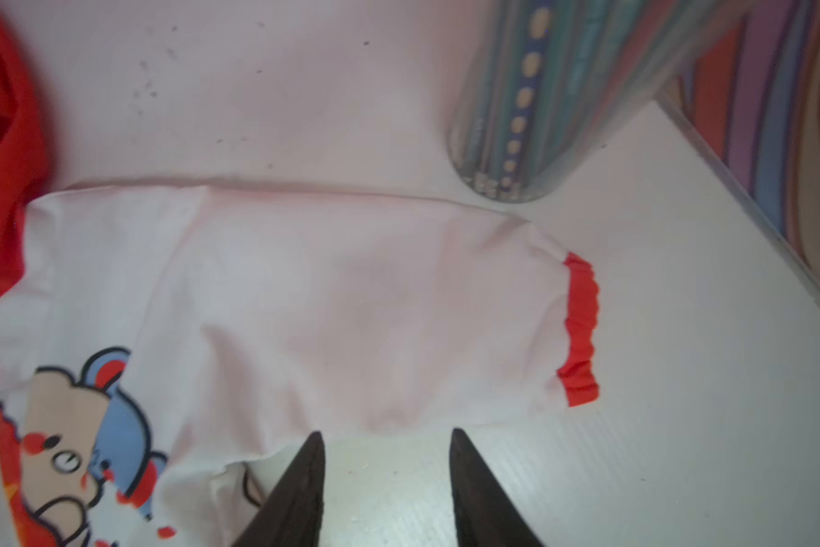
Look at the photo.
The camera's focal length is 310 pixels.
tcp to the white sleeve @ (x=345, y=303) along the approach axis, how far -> 10.7 centimetres.
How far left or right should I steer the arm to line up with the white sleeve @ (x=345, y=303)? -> Left by 3.2 centimetres.
